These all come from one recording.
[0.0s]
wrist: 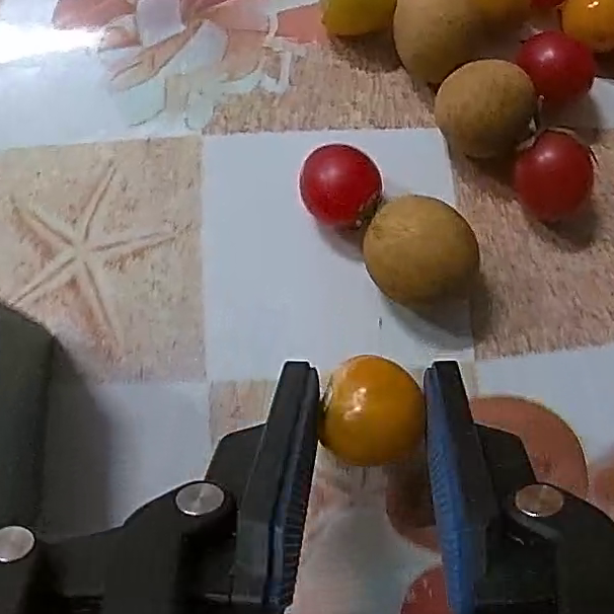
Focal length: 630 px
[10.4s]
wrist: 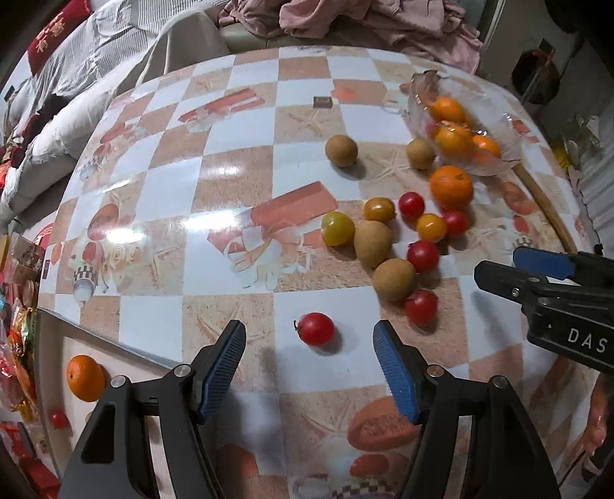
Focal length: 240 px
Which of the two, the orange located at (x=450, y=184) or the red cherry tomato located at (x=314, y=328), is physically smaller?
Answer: The red cherry tomato.
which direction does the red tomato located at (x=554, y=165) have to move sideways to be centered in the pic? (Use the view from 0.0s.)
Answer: Left.
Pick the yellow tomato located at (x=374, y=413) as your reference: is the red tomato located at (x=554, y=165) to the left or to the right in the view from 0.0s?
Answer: Right.
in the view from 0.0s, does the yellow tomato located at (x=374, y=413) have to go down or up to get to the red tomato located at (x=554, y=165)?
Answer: Up.
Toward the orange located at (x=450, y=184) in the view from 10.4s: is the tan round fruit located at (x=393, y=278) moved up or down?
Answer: Up.
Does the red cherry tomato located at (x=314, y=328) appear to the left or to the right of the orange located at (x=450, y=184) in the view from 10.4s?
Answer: Left.
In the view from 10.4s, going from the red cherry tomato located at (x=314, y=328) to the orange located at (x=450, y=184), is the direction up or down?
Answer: Up.
